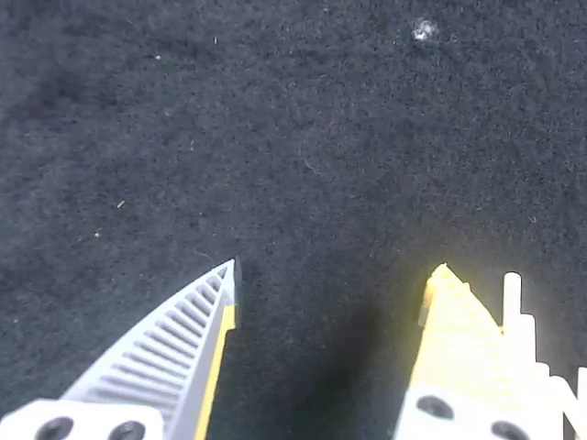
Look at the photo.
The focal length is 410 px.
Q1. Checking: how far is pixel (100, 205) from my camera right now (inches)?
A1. 5.2 inches

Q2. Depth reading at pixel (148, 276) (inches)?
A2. 5.3 inches

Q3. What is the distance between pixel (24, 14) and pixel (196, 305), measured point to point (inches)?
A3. 4.1 inches

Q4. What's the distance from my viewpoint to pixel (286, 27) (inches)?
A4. 5.8 inches

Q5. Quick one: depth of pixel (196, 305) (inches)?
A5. 4.2 inches

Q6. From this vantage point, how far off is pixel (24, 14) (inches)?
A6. 4.9 inches

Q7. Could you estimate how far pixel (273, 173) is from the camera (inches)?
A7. 5.7 inches

